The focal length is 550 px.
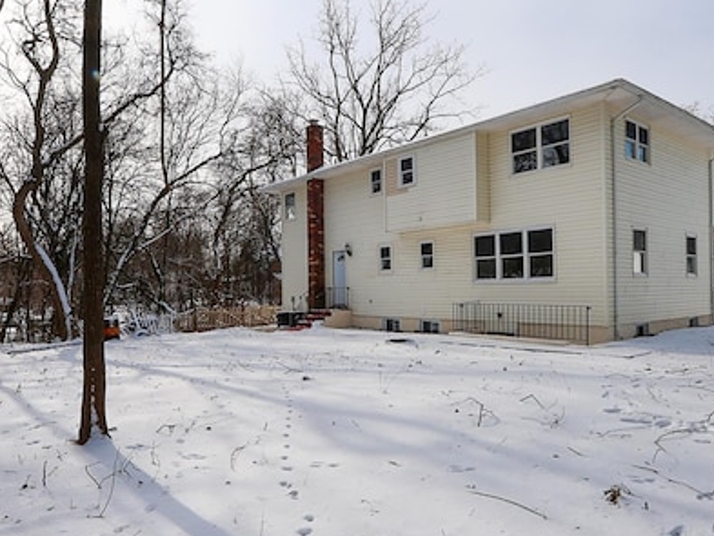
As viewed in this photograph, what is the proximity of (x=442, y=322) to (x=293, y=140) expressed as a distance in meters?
15.2

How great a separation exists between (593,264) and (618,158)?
237cm

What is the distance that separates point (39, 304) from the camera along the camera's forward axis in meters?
28.2

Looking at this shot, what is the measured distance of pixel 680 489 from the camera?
345 centimetres

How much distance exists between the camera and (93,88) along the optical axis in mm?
4925

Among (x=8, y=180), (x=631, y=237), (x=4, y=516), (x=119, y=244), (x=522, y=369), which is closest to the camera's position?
(x=4, y=516)

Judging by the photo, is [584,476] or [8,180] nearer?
[584,476]

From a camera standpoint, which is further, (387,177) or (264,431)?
(387,177)

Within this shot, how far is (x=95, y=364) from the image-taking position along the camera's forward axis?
15.9 feet

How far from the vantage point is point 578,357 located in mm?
9448

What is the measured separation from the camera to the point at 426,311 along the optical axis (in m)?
15.3

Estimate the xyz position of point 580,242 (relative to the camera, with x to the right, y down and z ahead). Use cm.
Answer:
(488, -55, 1205)

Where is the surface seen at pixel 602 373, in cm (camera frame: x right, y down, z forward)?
(330, 142, 738)

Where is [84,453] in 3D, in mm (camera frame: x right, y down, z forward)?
(-2285, 1552, 4484)

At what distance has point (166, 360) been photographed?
999 cm

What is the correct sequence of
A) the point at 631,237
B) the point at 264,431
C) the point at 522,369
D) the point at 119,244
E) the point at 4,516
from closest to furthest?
the point at 4,516 < the point at 264,431 < the point at 522,369 < the point at 631,237 < the point at 119,244

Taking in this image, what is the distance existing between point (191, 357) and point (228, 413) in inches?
207

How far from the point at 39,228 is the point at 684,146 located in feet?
74.8

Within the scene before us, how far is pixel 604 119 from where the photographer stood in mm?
11641

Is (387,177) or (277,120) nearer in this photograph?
(387,177)

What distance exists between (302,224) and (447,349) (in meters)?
9.97

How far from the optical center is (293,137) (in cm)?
2698

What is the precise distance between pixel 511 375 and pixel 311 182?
12.8m
